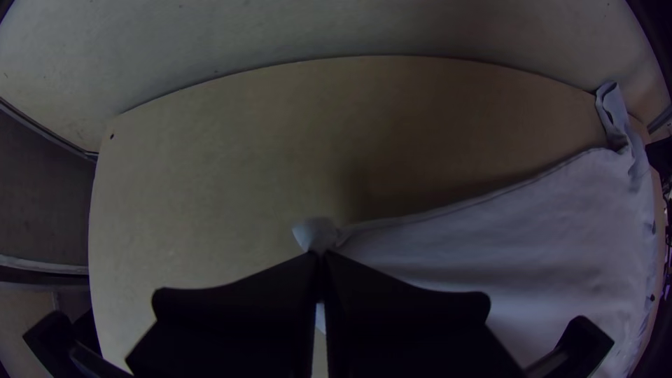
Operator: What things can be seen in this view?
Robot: A pale cloth, a tabletop and a black gripper
Operator: Camera distance of the point at (x=449, y=245)?
Robot: 134 millimeters
Operator: Could you check which is nearer to the camera, the spot at pixel (x=370, y=31) or the spot at pixel (x=500, y=178)?
Robot: The spot at pixel (x=500, y=178)
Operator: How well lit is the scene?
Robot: It's rather dim.
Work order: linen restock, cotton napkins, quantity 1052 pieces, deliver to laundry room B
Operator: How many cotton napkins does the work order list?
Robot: 1052 pieces
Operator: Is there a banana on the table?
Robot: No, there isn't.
